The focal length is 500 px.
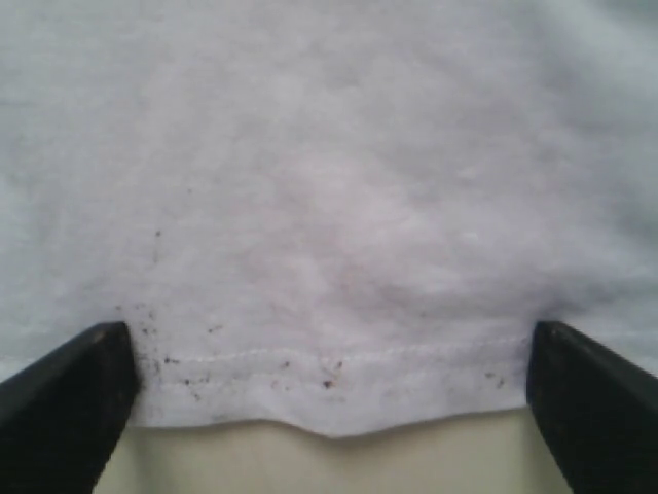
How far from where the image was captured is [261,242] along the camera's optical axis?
0.114 meters

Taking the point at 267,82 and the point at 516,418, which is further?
the point at 516,418

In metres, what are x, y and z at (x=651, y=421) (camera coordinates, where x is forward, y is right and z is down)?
(0.079, 0.050, 0.030)

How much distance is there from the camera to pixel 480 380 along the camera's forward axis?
0.124 meters

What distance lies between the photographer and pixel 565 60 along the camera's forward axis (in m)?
0.102

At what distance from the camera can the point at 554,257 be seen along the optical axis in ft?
0.379

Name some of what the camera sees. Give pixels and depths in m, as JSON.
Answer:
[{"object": "stitched hem", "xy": [329, 360], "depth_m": 0.123}]

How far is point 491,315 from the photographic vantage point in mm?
120

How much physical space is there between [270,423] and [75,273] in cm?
5.9

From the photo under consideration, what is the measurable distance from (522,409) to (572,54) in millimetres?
83

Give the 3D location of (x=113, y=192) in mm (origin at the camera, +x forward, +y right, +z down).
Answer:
(111, -46, -7)

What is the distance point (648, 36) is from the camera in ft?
0.330

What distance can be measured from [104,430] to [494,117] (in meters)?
0.104

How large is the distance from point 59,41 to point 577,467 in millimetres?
132

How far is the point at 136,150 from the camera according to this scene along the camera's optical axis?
0.354 feet

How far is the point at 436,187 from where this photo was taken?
0.362ft
